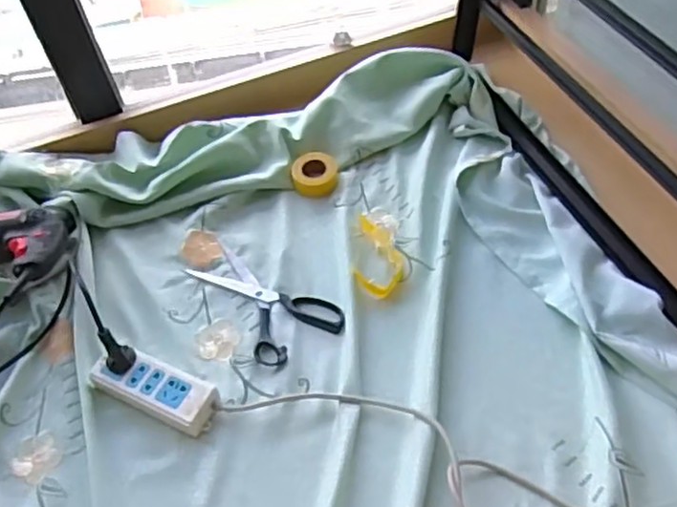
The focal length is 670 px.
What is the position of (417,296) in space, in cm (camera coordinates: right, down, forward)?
(10.1, 5.5, 86.2)

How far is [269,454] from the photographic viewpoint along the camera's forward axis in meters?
0.753

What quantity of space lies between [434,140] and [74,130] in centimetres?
58.0

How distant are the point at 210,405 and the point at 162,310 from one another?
17.5 cm

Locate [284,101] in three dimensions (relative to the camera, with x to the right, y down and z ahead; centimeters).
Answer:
(-9.9, -28.0, 122.1)

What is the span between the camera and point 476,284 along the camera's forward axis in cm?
86.2

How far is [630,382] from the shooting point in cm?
75.0

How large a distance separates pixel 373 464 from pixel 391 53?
64.2 centimetres

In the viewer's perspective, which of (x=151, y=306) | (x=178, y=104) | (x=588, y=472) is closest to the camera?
(x=588, y=472)

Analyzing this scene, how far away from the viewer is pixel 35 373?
0.840 meters

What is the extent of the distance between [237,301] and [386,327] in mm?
202

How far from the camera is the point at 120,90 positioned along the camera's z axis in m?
1.077

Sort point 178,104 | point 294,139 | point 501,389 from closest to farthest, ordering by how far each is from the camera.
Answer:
point 501,389 < point 294,139 < point 178,104

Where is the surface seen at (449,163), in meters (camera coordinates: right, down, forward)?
(0.164, -0.133, 0.985)

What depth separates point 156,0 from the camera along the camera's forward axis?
1055 mm

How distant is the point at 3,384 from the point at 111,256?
0.724 feet

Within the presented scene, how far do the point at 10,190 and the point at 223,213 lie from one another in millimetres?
338

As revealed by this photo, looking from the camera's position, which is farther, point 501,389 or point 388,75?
point 388,75

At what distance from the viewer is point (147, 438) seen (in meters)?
0.770

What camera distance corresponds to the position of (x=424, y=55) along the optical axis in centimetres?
104.4

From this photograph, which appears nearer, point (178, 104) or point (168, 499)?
point (168, 499)

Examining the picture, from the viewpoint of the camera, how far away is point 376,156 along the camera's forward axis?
1.027m

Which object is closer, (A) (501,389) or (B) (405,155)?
(A) (501,389)
